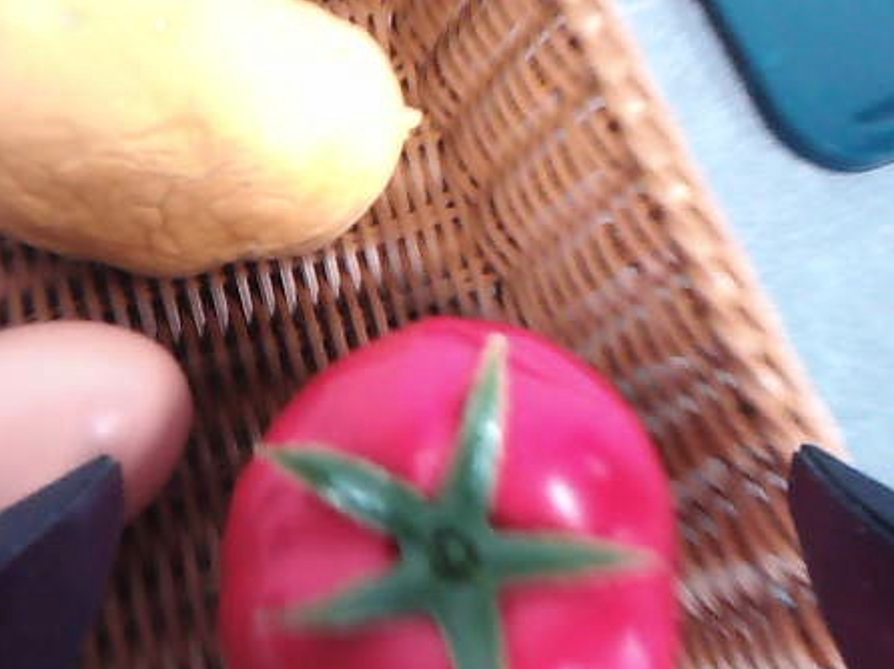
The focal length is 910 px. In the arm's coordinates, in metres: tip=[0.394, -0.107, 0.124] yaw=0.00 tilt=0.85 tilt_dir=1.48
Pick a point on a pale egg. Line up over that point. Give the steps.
Pale egg: at (15, 429)
Spot straight below the gripper: (457, 499)
Gap right in the picture ≈ -0.076 m
Gap up in the picture ≈ 0.017 m
Picture right, in the arm's axes = (cos(yaw), sin(yaw)) = (cos(0.00), sin(0.00)) = (1.000, 0.000)
Picture up, in the arm's axes = (-sin(yaw), cos(yaw)) = (0.000, 1.000)
Move = gap right × picture right + gap up × picture up = -0.076 × (1.000, 0.000) + 0.017 × (0.000, 1.000) = (-0.076, 0.017) m
Goal = tip + move = (0.394, -0.107) + (-0.076, 0.017) = (0.318, -0.090) m
Distance to move = √((-0.076)² + 0.017²) = 0.078 m
Lined up before the move (within 0.02 m)? 0.078 ≥ 0.02, so no
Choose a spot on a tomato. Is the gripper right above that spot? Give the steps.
Tomato: at (458, 545)
Spot straight below the gripper: (457, 499)
Gap right in the picture ≈ 0.000 m
Gap up in the picture ≈ -0.006 m
Picture right, in the arm's axes = (cos(yaw), sin(yaw)) = (cos(0.00), sin(0.00)) = (1.000, 0.000)
Picture up, in the arm's axes = (-sin(yaw), cos(yaw)) = (0.000, 1.000)
Move = gap right × picture right + gap up × picture up = 0.000 × (1.000, 0.000) + (-0.006) × (0.000, 1.000) = (0.000, -0.006) m
Goal = tip + move = (0.394, -0.107) + (0.000, -0.006) = (0.394, -0.113) m
Distance to move = √(0.000² + (-0.006)²) = 0.006 m
Lined up (within 0.02 m)? 0.006 < 0.02, so yes
